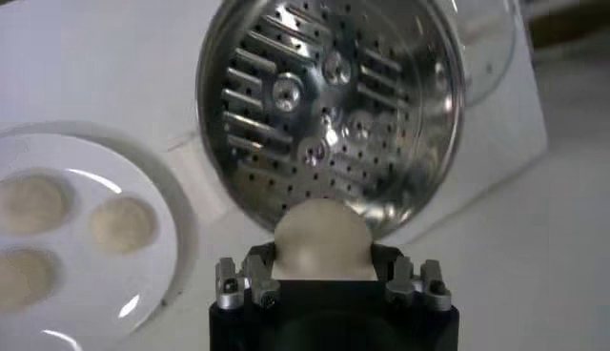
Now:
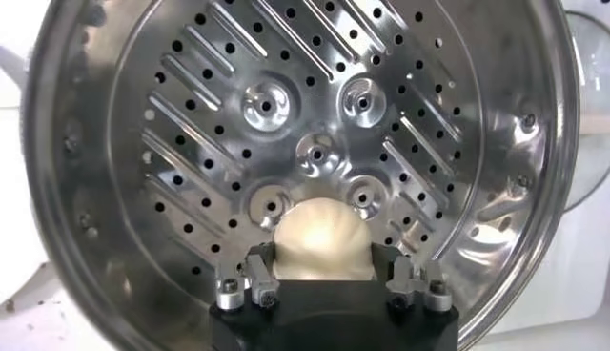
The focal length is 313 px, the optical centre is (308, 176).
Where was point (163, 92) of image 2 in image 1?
[229, 111]
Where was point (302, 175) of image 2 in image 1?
[321, 125]
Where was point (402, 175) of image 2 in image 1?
[375, 102]
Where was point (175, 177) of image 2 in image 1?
[253, 157]
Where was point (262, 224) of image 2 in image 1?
[310, 164]
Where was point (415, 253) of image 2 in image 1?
[402, 146]
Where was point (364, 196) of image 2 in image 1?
[359, 124]
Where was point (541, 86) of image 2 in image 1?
[428, 21]
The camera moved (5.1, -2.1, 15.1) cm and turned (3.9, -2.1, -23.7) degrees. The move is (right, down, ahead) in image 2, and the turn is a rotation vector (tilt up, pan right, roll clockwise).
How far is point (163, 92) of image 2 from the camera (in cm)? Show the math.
In image 1: (229, 111)
Lens distortion: small
Corrected for the turn = (229, 111) rotated by (-3.9, 2.1, 23.7) degrees = (270, 109)
Parallax in x = 270 - 163 = 107 px
Pixels from centre = 270 - 308 = -38 px
Depth = (focal length * move right - pixels from centre * move ahead) / parallax = (313 * 5.1 - (-38) * 15.1) / 107 = (1596.3 - (-573.8)) / 107 = 2170.1 / 107 = 20.3 cm
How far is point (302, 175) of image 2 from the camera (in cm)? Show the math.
In image 1: (321, 125)
Lens distortion: small
Corrected for the turn = (321, 125) rotated by (-3.9, 2.1, 23.7) degrees = (347, 158)
Parallax in x = 347 - 302 = 45 px
Pixels from centre = 347 - 308 = 39 px
Depth = (focal length * move right - pixels from centre * move ahead) / parallax = (313 * 5.1 - 39 * 15.1) / 45 = (1596.3 - 588.9) / 45 = 1007.4 / 45 = 22.4 cm
